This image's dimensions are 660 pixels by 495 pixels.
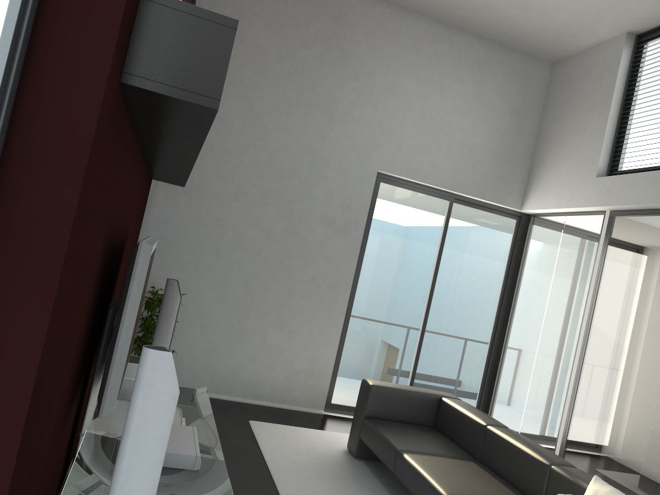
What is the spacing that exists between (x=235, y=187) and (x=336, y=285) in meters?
1.48

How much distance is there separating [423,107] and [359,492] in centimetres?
408

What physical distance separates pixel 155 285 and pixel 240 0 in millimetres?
2990

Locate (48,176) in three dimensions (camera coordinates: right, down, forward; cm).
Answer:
(-73, -18, 148)

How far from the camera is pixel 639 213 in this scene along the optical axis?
5233 millimetres

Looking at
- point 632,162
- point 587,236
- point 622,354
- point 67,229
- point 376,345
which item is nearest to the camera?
point 67,229

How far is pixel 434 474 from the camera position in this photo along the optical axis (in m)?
3.74

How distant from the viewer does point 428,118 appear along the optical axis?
638 centimetres

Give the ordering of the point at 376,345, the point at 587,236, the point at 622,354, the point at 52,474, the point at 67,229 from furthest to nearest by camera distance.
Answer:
the point at 376,345
the point at 587,236
the point at 622,354
the point at 52,474
the point at 67,229

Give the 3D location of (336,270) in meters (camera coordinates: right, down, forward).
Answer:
(0.07, 0.25, 6.14)

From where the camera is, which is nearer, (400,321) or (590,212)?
(590,212)

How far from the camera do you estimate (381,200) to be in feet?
20.9

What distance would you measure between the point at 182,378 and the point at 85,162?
4.58 meters

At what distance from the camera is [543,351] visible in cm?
606

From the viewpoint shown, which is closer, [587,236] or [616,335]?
[616,335]

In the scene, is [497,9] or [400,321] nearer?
[497,9]

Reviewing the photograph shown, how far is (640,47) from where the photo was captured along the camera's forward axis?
18.6 feet

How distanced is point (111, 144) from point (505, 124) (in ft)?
18.4

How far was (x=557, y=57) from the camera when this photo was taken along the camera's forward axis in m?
6.61

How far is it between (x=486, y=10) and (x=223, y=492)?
5285mm

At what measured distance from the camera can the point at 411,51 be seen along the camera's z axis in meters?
6.30

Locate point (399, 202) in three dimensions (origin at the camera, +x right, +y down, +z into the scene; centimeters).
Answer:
(79, -51, 643)

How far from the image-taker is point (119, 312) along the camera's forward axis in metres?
2.60
